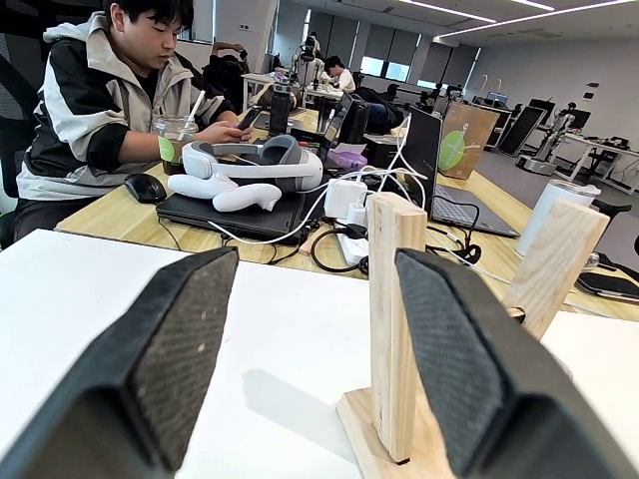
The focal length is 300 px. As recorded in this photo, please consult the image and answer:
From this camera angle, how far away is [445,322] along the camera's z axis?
68mm

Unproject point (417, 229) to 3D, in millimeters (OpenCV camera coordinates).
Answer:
(49, -9, 147)

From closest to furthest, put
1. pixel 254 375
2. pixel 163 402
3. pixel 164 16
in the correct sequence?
pixel 163 402
pixel 254 375
pixel 164 16

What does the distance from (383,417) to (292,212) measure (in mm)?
474

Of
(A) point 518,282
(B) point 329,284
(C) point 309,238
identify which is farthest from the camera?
(C) point 309,238

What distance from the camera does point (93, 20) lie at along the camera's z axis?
2.591 feet

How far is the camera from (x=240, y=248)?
0.523 metres

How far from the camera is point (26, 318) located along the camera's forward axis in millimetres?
326

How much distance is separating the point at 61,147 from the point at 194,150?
20.22 inches

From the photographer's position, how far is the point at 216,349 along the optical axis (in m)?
0.085

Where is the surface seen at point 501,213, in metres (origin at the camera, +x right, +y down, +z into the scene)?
(0.572, -0.105, 0.941)

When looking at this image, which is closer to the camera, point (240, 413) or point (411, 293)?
point (411, 293)

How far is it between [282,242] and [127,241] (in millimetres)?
249

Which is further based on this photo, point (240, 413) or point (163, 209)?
point (163, 209)

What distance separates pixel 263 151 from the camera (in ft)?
2.480

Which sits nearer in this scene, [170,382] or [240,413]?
[170,382]

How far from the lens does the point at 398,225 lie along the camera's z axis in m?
0.147

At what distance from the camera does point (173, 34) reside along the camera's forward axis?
2.783 ft

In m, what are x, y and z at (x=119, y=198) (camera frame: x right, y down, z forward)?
(-0.391, -0.097, 0.602)

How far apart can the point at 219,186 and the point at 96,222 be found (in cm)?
21.0

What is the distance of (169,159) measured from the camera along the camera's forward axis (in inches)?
27.86

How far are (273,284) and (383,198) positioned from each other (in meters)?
0.312

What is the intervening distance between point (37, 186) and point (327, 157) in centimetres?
83.8
